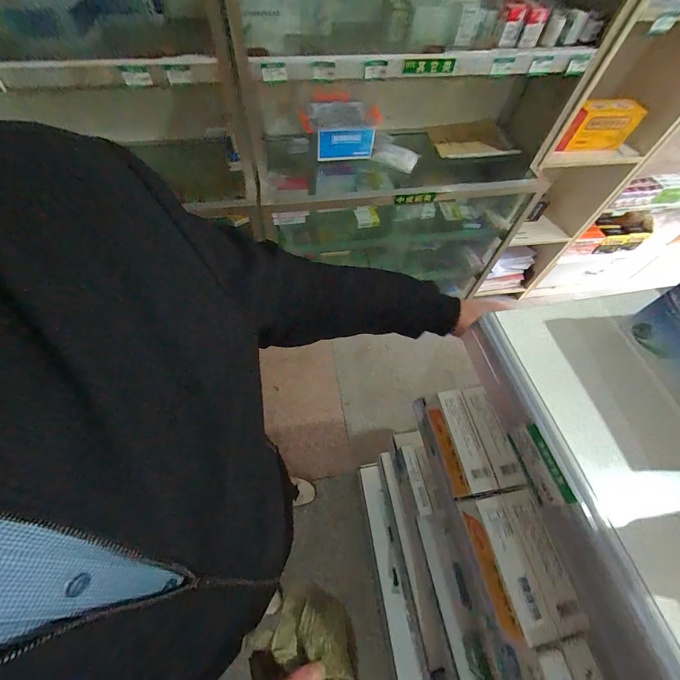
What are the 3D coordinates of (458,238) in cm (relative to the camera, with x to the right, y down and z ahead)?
(51.3, -43.8, 131.5)

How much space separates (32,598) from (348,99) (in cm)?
127.3

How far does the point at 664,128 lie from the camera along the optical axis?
3.596 ft

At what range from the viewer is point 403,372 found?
4.984 feet

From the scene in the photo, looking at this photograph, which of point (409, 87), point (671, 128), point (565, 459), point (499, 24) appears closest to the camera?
point (565, 459)

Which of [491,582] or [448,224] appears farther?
[448,224]

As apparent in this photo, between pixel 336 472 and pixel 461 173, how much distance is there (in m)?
1.293

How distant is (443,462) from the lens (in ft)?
1.479

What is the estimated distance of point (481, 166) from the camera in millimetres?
1130

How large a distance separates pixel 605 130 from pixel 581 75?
0.319 metres

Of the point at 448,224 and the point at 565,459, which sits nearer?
the point at 565,459

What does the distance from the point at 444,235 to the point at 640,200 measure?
2.805 ft

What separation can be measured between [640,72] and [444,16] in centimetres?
78.9

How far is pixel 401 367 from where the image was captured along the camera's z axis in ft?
5.024

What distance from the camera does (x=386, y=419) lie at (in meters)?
1.392

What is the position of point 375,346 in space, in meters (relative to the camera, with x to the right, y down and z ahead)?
(0.186, 0.034, 1.585)

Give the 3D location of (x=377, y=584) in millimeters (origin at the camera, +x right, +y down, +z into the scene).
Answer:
(138, 905, 1128)

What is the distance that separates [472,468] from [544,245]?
1.488m

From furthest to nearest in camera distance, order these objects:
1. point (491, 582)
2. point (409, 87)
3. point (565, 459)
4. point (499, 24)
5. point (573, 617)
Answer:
point (409, 87) > point (499, 24) > point (491, 582) > point (573, 617) > point (565, 459)

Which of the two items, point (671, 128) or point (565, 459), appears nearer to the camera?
point (565, 459)

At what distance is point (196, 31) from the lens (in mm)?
762

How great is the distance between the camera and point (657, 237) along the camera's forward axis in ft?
5.411

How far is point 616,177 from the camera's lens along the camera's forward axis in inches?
47.70
